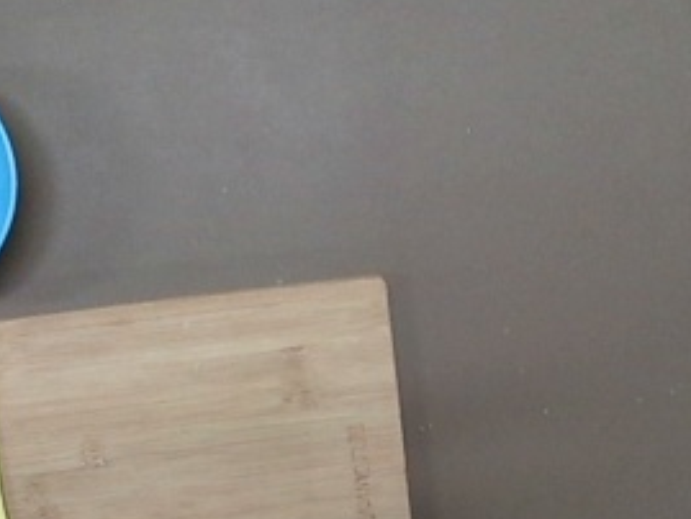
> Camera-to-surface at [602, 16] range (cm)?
around 59.4 cm
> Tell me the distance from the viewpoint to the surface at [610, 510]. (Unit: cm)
around 60.2 cm
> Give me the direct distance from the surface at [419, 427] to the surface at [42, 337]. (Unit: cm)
around 22.6 cm
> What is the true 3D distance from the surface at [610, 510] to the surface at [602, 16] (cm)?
around 28.8 cm
